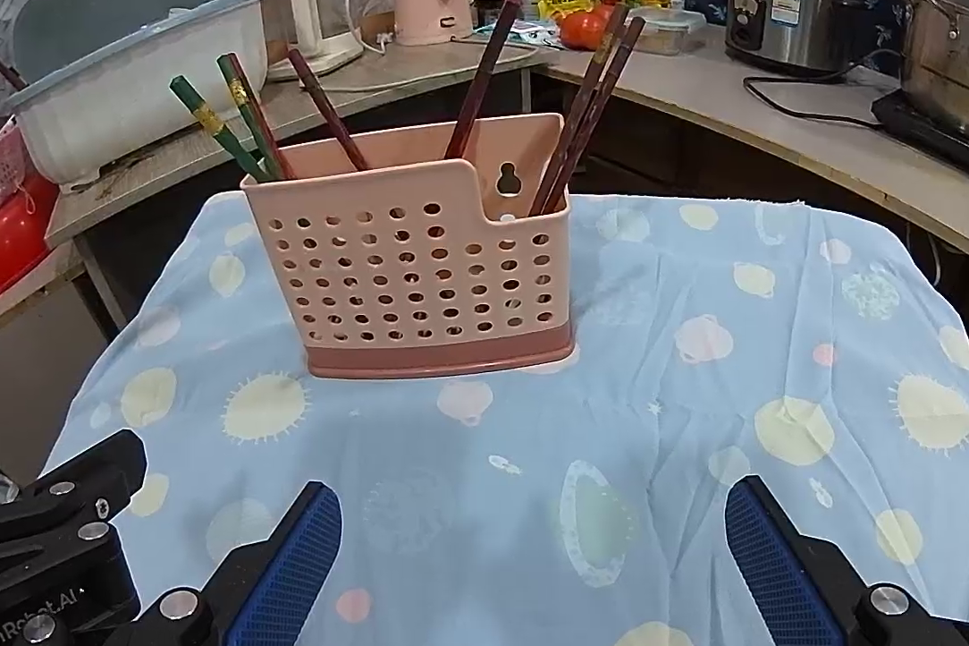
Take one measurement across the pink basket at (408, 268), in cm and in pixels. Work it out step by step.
Physical size ≈ 16.1 cm
Opposite edges: (400, 128), (423, 375)
Apparent size = √((423 − 400)² + (375 − 128)²) = 248 px
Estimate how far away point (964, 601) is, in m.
0.206
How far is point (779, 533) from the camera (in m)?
0.082
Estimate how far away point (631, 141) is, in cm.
94.2
